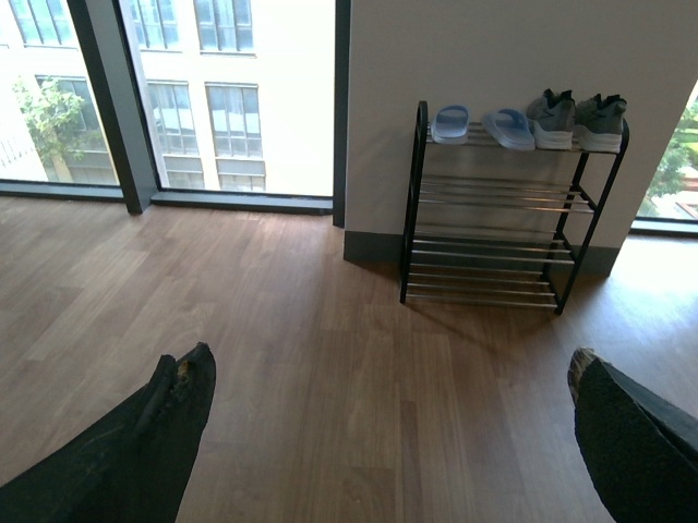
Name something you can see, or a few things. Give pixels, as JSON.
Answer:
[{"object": "whole shoe rack", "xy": [497, 228]}, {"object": "dark window post", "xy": [110, 109]}]

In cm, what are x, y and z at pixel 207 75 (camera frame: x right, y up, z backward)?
(-53.3, 72.8, -163.8)

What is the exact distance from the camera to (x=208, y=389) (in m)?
0.095

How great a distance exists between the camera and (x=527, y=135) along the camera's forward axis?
1060mm

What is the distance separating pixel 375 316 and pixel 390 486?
0.484 metres

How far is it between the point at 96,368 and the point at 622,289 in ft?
4.790

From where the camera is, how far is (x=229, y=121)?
1720 mm

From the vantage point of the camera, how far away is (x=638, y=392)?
82mm

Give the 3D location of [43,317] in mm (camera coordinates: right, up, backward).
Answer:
(-837, -136, -1181)

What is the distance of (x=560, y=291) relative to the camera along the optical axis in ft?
4.189

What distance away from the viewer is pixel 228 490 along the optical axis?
77.4 cm

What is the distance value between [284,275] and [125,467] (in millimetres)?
1316

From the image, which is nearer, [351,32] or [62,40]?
[351,32]

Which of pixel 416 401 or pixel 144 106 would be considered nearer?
pixel 416 401

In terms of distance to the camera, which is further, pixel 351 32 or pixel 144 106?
pixel 144 106

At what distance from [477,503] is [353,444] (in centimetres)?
24.5

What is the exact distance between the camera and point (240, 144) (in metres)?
1.764

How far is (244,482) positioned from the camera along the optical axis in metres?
0.788
